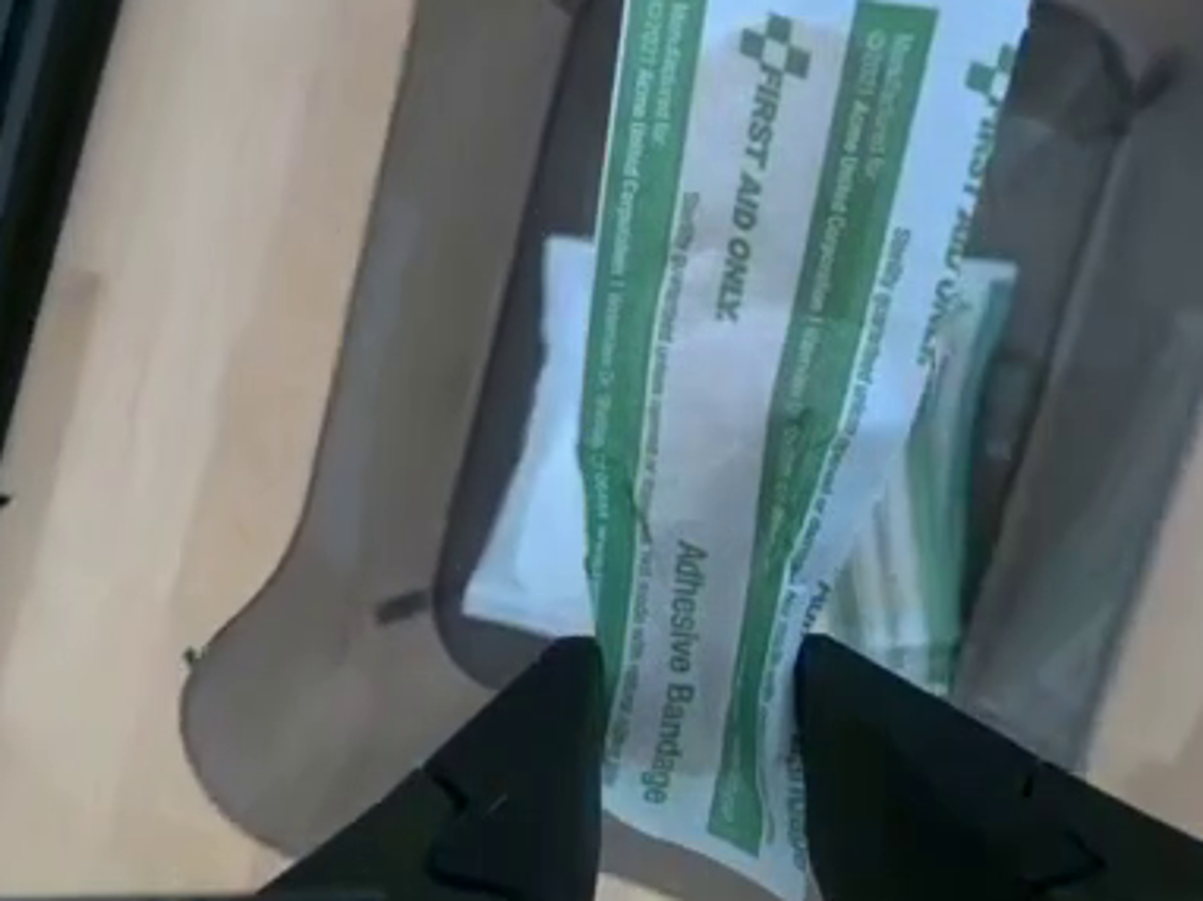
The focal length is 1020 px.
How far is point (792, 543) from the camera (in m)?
0.097
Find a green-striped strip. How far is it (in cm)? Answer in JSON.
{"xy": [892, 26], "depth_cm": 8.3}
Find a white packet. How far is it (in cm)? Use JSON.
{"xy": [817, 61], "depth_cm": 8.5}
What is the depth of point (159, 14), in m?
0.256
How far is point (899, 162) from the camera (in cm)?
8.6
